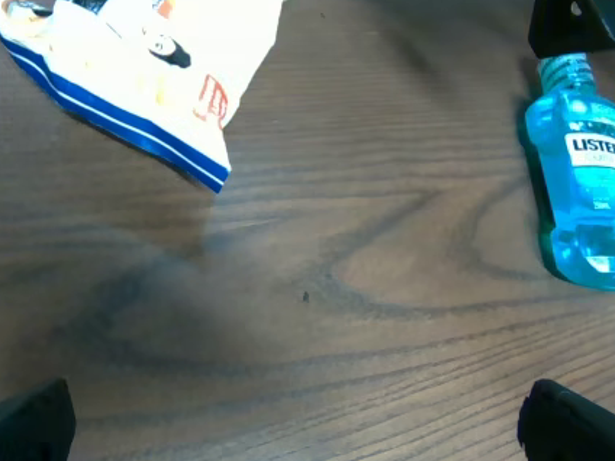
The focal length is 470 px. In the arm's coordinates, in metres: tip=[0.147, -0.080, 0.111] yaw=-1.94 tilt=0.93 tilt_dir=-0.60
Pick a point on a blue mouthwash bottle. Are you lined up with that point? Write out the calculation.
Blue mouthwash bottle: pixel (612, 254)
Spot straight below the gripper: (211, 433)
Offset right in the image ≈ 0.217 m
Offset up in the image ≈ 0.098 m
Image right, in the arm's axes = (cos(yaw), sin(yaw)) = (cos(-1.94), sin(-1.94)) = (-0.361, -0.933)
Image up, in the arm's axes = (-sin(yaw), cos(yaw)) = (0.933, -0.361)
Move = offset right * image right + offset up * image up = 0.217 * (-0.361, -0.933) + 0.098 * (0.933, -0.361) = (0.013, -0.238) m
Goal = tip + move = (0.147, -0.080) + (0.013, -0.238) = (0.160, -0.318) m
Length of the move = sqrt(0.013^2 + (-0.238)^2) = 0.238 m
Lined up (within 0.02 m)? 0.238 >= 0.02, so no
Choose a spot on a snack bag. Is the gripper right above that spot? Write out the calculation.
Snack bag: pixel (144, 50)
Spot straight below the gripper: (211, 433)
Offset right in the image ≈ -0.049 m
Offset up in the image ≈ 0.152 m
Image right, in the arm's axes = (cos(yaw), sin(yaw)) = (cos(-1.94), sin(-1.94)) = (-0.361, -0.933)
Image up, in the arm's axes = (-sin(yaw), cos(yaw)) = (0.933, -0.361)
Move = offset right * image right + offset up * image up = -0.049 * (-0.361, -0.933) + 0.152 * (0.933, -0.361) = (0.160, -0.009) m
Goal = tip + move = (0.147, -0.080) + (0.160, -0.009) = (0.307, -0.089) m
Length of the move = sqrt(0.160^2 + (-0.009)^2) = 0.160 m
Lined up (within 0.02 m)? 0.160 >= 0.02, so no
